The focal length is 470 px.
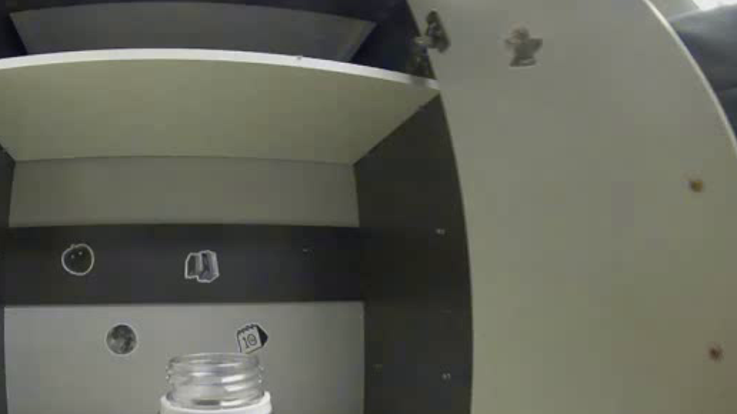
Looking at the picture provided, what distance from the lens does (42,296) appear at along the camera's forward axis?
459 millimetres

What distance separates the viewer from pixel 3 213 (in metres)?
0.452

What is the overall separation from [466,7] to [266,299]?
1.570 ft

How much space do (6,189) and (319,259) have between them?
453mm

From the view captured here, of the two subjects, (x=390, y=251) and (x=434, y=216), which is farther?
(x=390, y=251)

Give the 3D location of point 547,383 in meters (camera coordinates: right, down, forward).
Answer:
(0.143, 0.134, 0.303)

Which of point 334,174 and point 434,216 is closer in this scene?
point 434,216

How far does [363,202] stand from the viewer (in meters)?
0.677

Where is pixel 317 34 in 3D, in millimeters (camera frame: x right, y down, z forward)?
(-52, -285, 624)

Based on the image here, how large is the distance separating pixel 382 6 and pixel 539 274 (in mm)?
430

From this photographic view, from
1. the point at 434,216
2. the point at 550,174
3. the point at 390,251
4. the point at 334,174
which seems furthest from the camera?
the point at 334,174

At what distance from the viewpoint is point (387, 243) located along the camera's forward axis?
1.956 ft

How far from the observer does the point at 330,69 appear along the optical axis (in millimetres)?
452

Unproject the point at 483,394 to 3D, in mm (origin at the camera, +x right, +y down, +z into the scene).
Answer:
(111, 174, 364)

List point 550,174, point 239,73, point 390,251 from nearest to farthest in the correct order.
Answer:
point 550,174 < point 239,73 < point 390,251

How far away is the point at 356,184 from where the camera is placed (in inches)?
27.63

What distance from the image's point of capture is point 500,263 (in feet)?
1.242

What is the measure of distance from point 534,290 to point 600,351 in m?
0.081

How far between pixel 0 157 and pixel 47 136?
0.254 feet

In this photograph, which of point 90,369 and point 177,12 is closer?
point 90,369

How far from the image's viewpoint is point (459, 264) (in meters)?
0.445

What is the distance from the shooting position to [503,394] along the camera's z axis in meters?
0.341

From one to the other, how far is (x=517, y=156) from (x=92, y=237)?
0.510m
